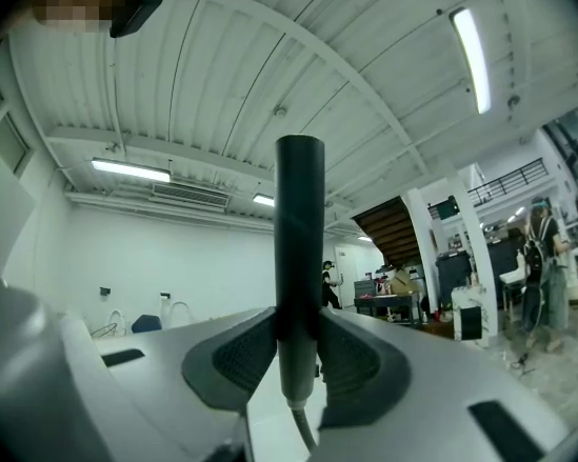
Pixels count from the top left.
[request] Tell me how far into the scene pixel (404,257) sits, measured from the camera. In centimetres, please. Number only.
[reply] 370.3
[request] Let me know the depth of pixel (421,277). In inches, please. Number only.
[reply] 98.4
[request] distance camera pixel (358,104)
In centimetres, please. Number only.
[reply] 130.6
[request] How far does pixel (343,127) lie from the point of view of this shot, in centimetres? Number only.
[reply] 160.4
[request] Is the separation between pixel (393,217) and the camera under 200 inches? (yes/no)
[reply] yes
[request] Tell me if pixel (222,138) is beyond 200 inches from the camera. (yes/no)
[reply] no
